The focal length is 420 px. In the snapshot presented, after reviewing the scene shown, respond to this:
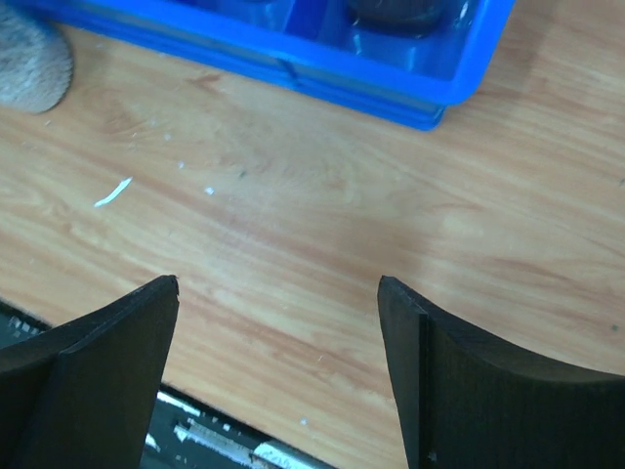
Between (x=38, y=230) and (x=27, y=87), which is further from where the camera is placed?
(x=38, y=230)

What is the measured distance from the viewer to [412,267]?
257 mm

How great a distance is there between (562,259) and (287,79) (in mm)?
189

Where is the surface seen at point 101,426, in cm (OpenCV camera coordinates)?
(-4.6, 4.2, 9.0)

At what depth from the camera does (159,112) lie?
0.277 metres

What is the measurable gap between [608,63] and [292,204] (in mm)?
192

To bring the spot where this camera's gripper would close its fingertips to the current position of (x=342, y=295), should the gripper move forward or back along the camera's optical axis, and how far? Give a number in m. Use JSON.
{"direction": "forward", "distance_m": 0.116}

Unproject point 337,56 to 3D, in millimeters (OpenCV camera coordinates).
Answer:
(10, -73, 171)

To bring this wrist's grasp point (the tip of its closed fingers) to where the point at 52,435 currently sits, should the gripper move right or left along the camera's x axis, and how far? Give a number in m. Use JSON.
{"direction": "left", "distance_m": 0.033}

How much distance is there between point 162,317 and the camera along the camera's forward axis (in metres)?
0.131

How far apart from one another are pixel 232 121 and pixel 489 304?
7.62 inches

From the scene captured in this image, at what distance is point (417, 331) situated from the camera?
10.3 cm

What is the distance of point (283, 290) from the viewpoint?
0.270m

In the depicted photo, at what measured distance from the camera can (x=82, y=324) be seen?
0.315 ft

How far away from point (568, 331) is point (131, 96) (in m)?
0.311

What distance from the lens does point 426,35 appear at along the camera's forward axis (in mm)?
240

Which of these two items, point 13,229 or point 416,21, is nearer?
point 416,21

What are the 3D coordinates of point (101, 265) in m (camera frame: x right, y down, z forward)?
(-0.151, 0.022, 0.291)

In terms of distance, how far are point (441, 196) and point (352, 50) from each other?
103 mm

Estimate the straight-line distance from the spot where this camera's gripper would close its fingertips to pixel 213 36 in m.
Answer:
0.113

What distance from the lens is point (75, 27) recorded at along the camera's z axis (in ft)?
0.928

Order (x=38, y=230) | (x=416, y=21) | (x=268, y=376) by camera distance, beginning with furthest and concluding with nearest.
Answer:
(x=38, y=230), (x=268, y=376), (x=416, y=21)

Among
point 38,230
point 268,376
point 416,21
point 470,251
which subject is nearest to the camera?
point 416,21

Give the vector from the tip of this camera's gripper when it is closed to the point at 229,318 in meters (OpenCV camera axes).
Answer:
(-0.042, 0.037, 0.129)

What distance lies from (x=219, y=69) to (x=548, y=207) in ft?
0.709

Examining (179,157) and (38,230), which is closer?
(179,157)

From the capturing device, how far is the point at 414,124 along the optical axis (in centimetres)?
24.6
